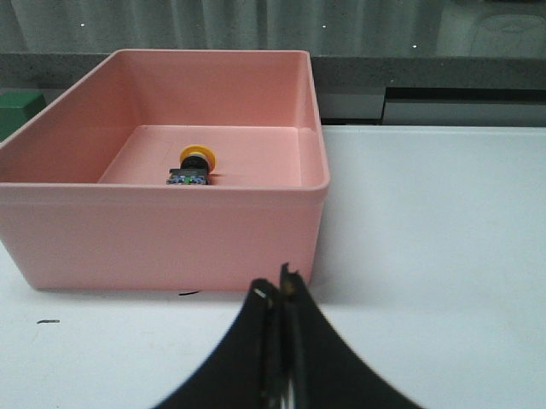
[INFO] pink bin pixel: [163, 239]
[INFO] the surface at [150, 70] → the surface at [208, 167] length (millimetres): 180
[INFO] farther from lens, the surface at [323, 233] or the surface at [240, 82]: surface at [240, 82]
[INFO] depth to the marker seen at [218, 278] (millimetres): no marker in this image
